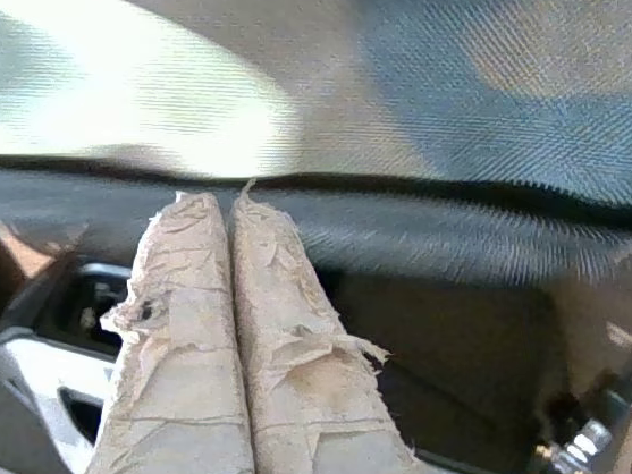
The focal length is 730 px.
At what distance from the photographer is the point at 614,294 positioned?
0.672 meters

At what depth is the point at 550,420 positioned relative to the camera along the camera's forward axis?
1.753 feet

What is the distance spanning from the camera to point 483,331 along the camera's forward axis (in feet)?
2.025

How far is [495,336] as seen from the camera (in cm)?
61.5

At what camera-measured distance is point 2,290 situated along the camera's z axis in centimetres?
98.3

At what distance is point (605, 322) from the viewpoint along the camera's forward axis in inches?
27.50

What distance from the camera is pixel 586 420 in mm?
514

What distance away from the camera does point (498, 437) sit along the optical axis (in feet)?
1.730
